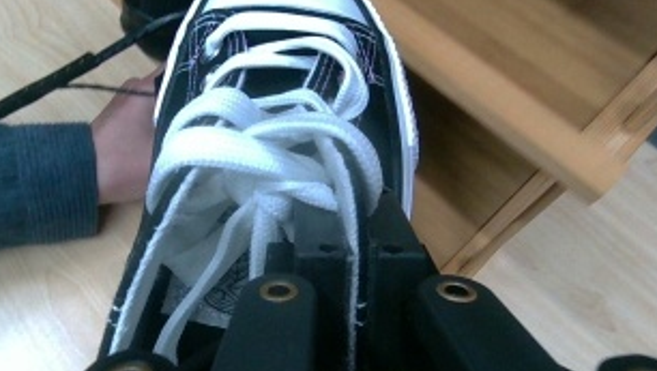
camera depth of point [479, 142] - 43 cm.
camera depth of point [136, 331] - 10 cm.
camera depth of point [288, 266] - 9 cm.
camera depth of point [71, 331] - 31 cm.
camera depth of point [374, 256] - 8 cm.
